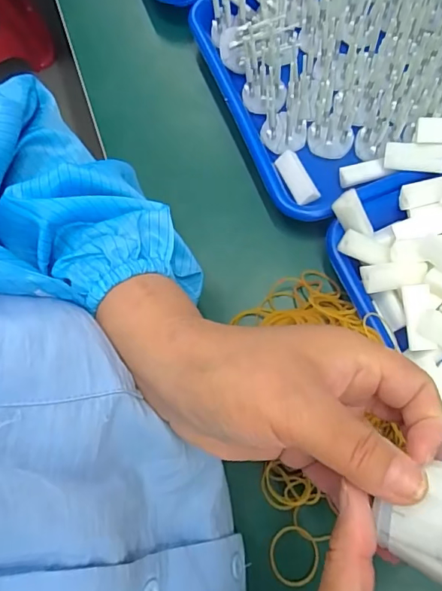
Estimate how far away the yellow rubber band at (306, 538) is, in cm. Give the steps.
Endpoints: (302, 527), (285, 586)
True size ≈ 3.9 cm
Size in pixels = √((302 - 285)² + (586 - 527)²) = 61 px
Focal length ≈ 480 px
Depth = focal length · true size / size in pixels = 480 · 3.9 / 61 = 30.7 cm
